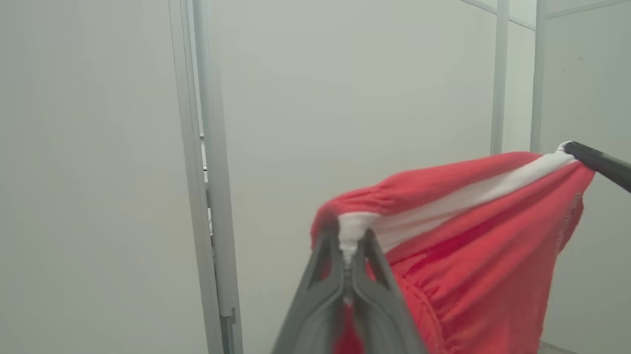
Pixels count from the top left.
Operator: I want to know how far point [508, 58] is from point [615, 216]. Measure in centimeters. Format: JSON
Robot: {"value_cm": 63.4}
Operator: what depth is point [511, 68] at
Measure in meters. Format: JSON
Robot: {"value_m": 1.211}
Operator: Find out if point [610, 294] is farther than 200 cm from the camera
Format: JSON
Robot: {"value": false}
